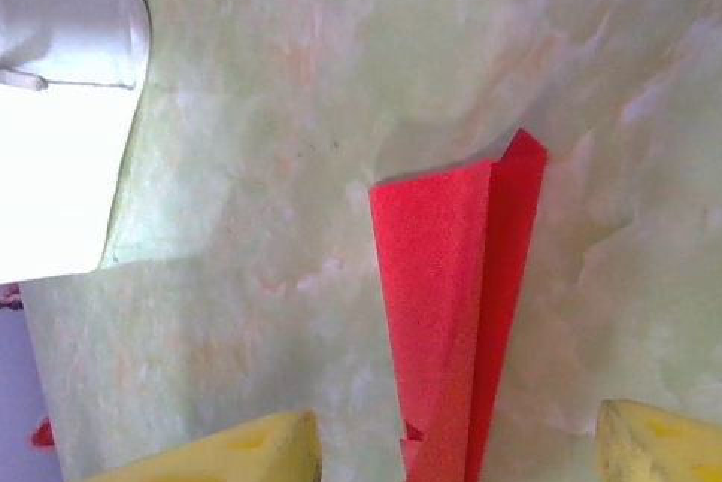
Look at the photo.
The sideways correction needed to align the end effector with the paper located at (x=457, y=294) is 2 mm right.
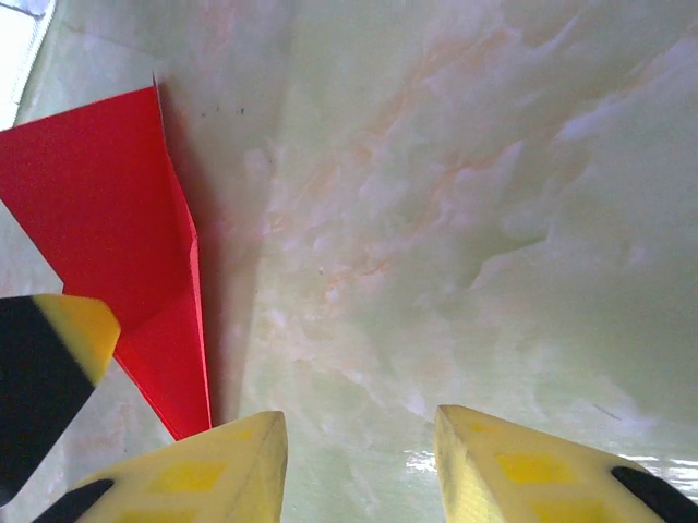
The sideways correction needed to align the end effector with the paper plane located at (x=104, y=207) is 125 mm left.
